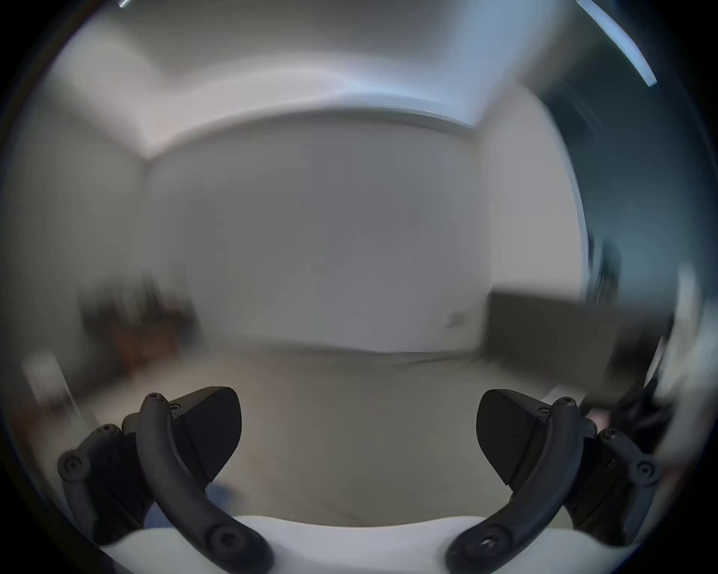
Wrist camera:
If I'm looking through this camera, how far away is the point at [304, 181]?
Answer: Estimated at 1.347 meters.
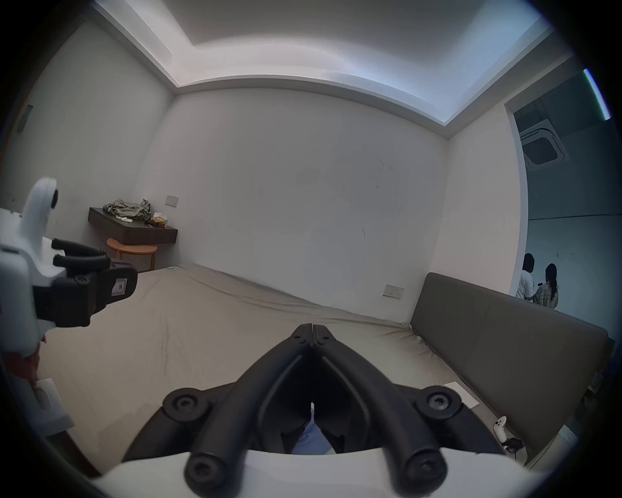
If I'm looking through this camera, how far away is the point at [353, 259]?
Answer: Estimated at 1.422 meters.
